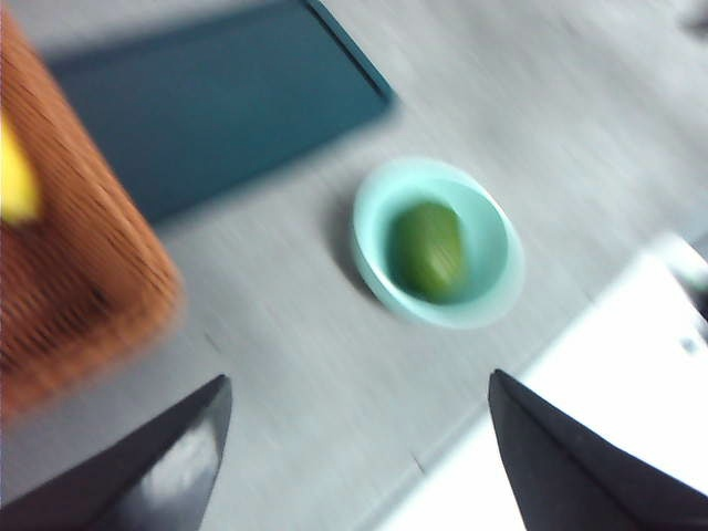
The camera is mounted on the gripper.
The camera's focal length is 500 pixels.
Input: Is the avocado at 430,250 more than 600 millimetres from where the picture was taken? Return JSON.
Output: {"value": false}
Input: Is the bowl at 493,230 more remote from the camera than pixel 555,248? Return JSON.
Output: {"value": false}
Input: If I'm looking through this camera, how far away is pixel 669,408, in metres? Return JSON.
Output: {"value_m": 0.419}
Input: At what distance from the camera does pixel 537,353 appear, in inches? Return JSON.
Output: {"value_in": 15.7}
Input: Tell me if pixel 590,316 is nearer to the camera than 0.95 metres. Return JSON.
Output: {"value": true}
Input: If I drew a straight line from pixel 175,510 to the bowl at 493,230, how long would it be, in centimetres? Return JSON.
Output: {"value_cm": 32.6}
